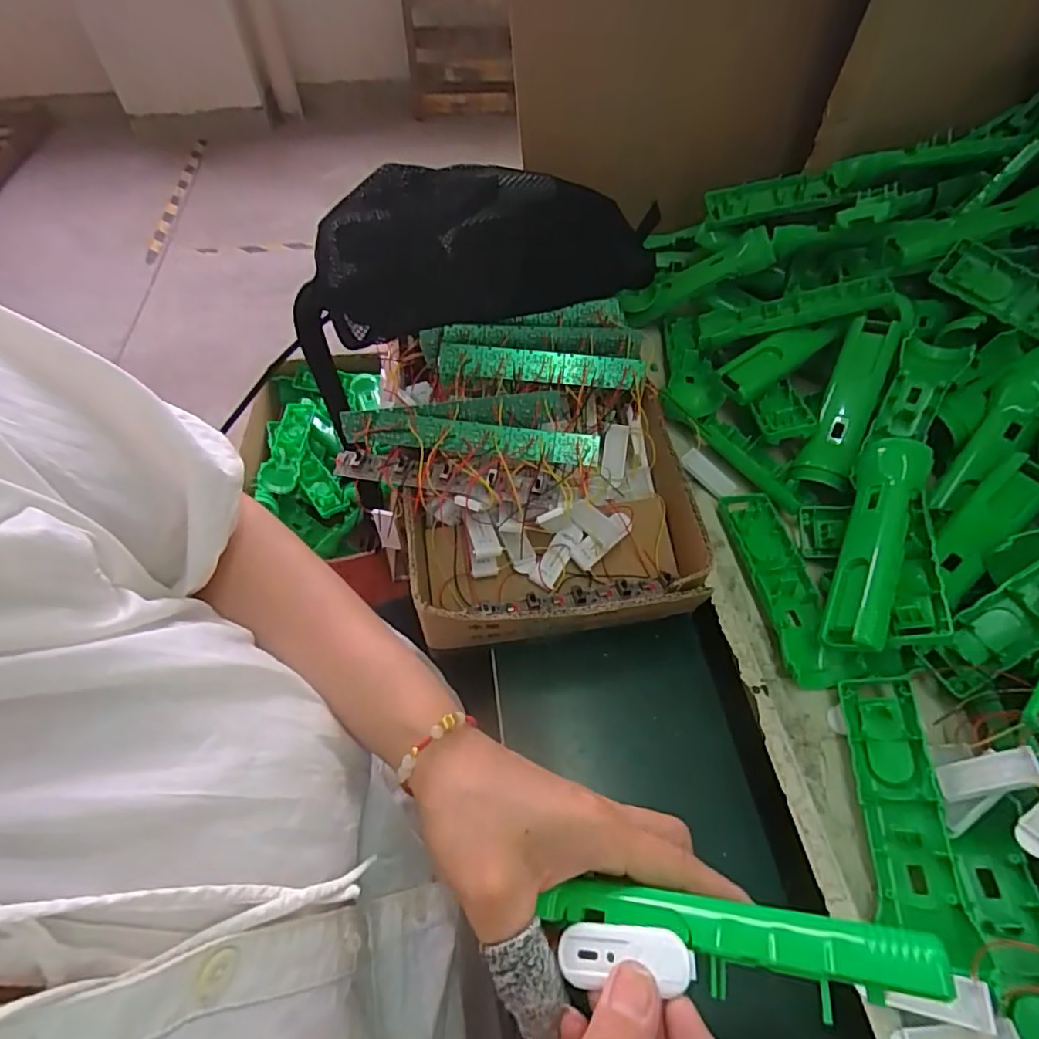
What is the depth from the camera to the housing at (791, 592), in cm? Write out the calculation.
Edge pixels: (728, 499), (835, 686)
Real size parallel to the image plane ~ 16.5 cm
Apparent size = sqrt((835 - 728)**2 + (686 - 499)**2) = 215 px
Focal length ~ 590 px
Depth = focal length * real size / apparent size = 590 * 16.5 / 215 = 45.3 cm
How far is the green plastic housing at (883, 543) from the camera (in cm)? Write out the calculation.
Edge pixels: (901, 437), (854, 647)
Real size parallel to the image plane ~ 15.1 cm
Apparent size = sqrt((901 - 854)**2 + (647 - 437)**2) = 215 px
Depth = focal length * real size / apparent size = 590 * 15.1 / 215 = 41.4 cm
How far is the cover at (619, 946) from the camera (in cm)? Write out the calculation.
Edge pixels: (557, 953), (695, 967)
Real size parallel to the image plane ~ 5.0 cm
Apparent size = sqrt((695 - 557)**2 + (967 - 953)**2) = 139 px
Depth = focal length * real size / apparent size = 590 * 5.0 / 139 = 21.2 cm
